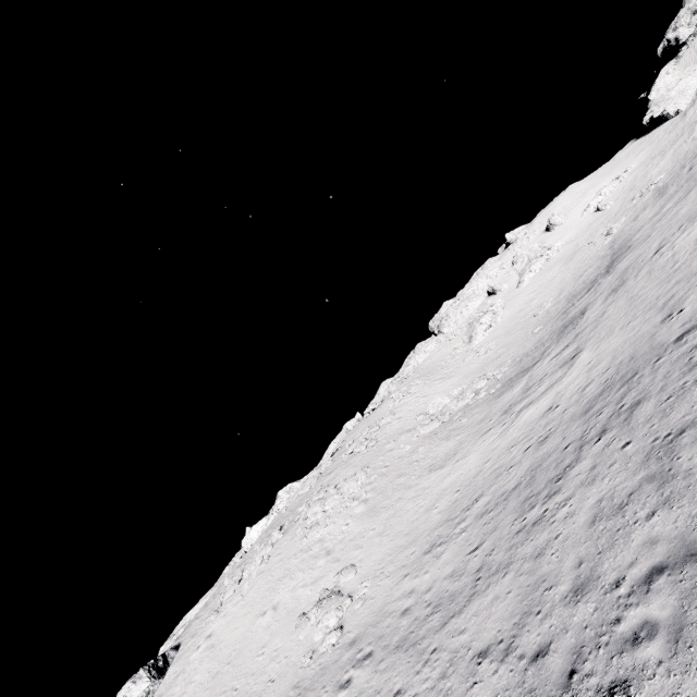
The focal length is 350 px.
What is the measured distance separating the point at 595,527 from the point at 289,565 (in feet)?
79.0

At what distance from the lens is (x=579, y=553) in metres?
9.19

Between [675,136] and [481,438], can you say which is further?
[675,136]

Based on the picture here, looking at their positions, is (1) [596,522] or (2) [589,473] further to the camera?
(2) [589,473]

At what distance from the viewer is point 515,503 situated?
1385cm

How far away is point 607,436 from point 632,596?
649 cm

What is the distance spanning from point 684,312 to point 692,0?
91.5 metres

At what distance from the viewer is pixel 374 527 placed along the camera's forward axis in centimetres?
2312

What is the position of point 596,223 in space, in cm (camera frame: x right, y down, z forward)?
(3861, -1943, 5431)

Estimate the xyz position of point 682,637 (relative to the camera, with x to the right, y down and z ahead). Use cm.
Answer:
(558, 484, 583)

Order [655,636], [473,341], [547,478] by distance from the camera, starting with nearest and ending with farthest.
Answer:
[655,636], [547,478], [473,341]

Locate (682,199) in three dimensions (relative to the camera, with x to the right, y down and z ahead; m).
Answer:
(29.38, -13.08, 30.67)

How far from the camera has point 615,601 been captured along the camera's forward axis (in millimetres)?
7312

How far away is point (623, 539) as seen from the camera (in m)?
8.37

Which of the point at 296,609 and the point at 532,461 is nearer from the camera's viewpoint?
the point at 532,461

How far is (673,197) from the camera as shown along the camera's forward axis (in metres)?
34.7

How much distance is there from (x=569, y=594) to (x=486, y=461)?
11693 millimetres

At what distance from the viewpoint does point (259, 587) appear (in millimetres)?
27703

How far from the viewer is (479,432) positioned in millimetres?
24219

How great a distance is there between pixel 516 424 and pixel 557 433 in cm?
502

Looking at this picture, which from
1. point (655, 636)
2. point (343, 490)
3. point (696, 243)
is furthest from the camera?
point (343, 490)

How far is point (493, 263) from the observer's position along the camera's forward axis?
258 feet

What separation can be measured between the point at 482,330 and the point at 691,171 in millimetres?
27271
